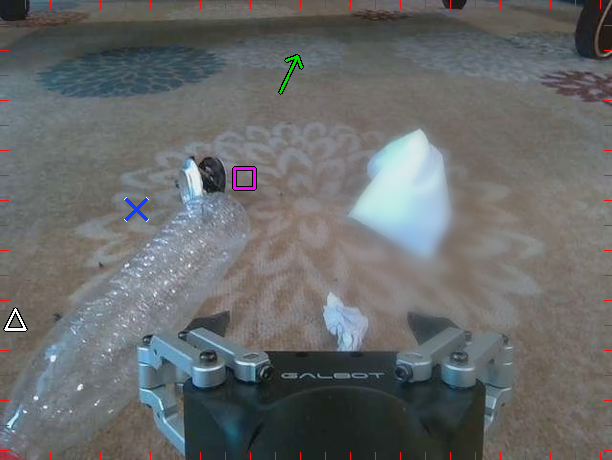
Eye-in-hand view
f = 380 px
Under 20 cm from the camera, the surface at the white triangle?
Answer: No.
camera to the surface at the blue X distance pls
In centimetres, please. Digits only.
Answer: 40.0
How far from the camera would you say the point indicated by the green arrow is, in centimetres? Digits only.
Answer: 87.0
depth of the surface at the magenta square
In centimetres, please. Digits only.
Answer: 44.8
